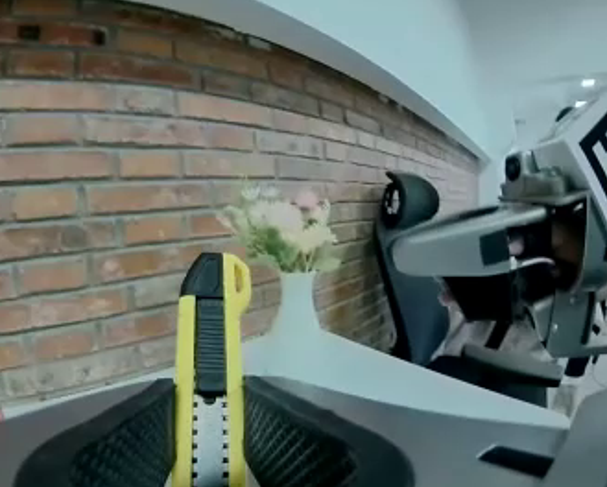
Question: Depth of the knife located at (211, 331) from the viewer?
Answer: The camera is 10.3 cm from the knife located at (211, 331).

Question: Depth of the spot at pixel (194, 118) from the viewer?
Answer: The camera is 47.0 cm from the spot at pixel (194, 118).

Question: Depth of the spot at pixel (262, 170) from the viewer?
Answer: The camera is 60.4 cm from the spot at pixel (262, 170).

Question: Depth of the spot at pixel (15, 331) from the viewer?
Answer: The camera is 25.5 cm from the spot at pixel (15, 331).

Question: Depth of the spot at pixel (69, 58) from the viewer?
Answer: The camera is 28.5 cm from the spot at pixel (69, 58).

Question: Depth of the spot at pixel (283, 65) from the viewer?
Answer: The camera is 63.8 cm from the spot at pixel (283, 65).

